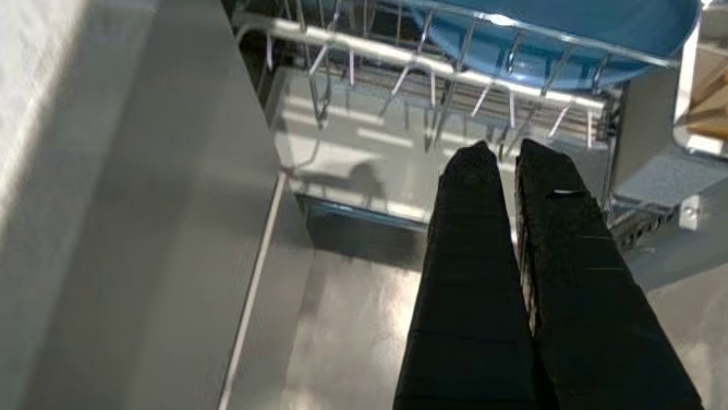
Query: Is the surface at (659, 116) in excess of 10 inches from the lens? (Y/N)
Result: Y.
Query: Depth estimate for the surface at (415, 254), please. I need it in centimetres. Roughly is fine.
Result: The camera is 99 centimetres from the surface at (415, 254).
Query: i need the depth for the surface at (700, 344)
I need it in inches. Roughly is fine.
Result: It's 39 inches away.
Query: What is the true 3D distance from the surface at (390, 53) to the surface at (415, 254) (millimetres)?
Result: About 492 millimetres apart.
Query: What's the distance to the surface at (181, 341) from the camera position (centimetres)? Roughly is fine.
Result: 38 centimetres.
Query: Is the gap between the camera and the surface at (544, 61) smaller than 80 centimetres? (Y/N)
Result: Y.
